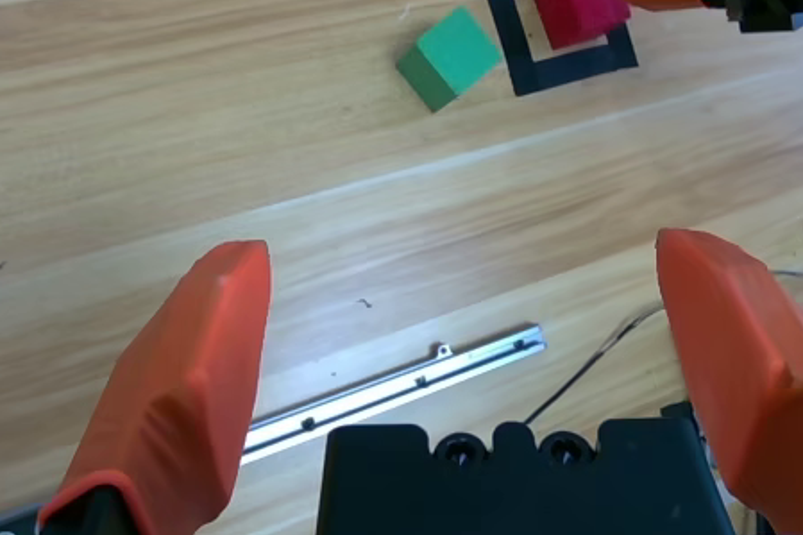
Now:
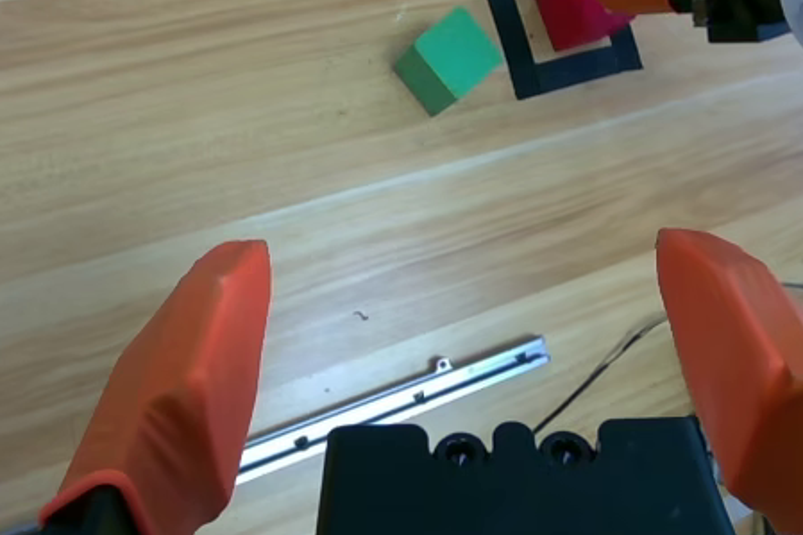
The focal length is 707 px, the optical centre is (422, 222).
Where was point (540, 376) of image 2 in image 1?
[538, 362]
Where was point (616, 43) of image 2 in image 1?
[612, 42]
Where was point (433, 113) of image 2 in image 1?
[435, 109]
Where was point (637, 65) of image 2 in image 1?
[633, 63]
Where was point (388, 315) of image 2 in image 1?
[392, 303]
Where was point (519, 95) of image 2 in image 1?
[518, 92]
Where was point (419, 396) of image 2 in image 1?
[421, 380]
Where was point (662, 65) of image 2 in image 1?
[657, 63]
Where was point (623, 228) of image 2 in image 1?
[619, 220]
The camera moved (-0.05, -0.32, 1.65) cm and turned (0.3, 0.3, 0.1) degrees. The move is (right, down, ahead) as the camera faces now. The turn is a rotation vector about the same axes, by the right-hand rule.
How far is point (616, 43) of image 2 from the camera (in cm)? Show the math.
Same point in image 1: (612, 42)
Lens distortion: small
With the camera's turn undone = (612, 42) rotated by (-0.3, -0.3, -0.1) degrees = (607, 46)
Shift in x = 607 - 616 = -9 px, too small to triangulate
Estimated depth ≈ 47.5 cm
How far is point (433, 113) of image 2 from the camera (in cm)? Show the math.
Same point in image 1: (435, 109)
Lens distortion: small
With the camera's turn undone = (435, 109) rotated by (-0.3, -0.3, -0.1) degrees = (431, 113)
Shift in x = 431 - 433 = -2 px, too small to triangulate
Estimated depth ≈ 42.0 cm
